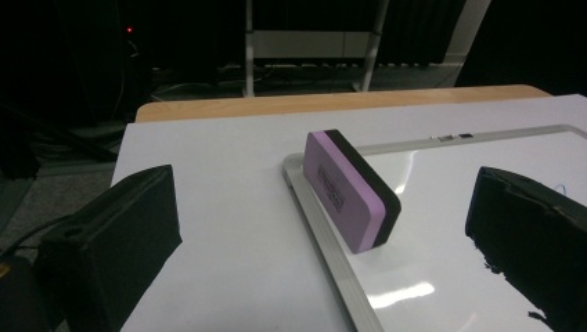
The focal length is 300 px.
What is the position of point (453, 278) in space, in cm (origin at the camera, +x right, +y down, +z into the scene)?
(12.0, 8.5, 22.5)

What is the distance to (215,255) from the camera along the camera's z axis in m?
0.233

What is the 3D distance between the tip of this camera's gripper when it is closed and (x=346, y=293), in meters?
0.125

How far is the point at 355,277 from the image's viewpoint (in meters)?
0.216

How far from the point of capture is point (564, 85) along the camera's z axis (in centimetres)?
94.0

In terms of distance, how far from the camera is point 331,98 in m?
0.517

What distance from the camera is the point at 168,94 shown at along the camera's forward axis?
1.804 metres

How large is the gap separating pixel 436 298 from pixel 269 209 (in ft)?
0.491

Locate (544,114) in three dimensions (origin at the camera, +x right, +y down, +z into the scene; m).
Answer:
(0.418, -0.087, 0.496)

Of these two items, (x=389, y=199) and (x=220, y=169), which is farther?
(x=220, y=169)

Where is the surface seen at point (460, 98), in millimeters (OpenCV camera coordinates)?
(316, -128, 566)

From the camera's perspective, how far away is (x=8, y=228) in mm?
965

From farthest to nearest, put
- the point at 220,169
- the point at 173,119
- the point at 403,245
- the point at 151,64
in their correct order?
the point at 151,64 > the point at 173,119 > the point at 220,169 > the point at 403,245

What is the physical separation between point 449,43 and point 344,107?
2.533 m

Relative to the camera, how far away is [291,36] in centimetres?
169.6

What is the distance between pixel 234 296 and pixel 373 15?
1905 mm

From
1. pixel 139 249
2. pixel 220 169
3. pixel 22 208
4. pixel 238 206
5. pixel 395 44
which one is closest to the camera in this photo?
pixel 139 249

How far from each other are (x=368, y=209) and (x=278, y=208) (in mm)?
98

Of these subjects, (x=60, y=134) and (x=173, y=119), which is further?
(x=60, y=134)

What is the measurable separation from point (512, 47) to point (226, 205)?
53.80 inches

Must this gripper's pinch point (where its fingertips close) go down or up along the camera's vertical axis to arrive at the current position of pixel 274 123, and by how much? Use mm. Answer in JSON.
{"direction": "up", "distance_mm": 64}

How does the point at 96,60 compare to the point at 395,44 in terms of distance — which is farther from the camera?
the point at 395,44

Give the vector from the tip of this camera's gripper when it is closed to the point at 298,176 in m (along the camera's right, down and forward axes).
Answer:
(-0.005, 0.002, 0.186)

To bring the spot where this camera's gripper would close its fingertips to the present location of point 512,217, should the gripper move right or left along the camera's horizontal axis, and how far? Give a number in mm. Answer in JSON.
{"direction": "right", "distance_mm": 46}

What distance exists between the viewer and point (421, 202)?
0.943 ft

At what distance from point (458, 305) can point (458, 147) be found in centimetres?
22.2

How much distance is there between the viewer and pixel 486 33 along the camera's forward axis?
132.2 cm
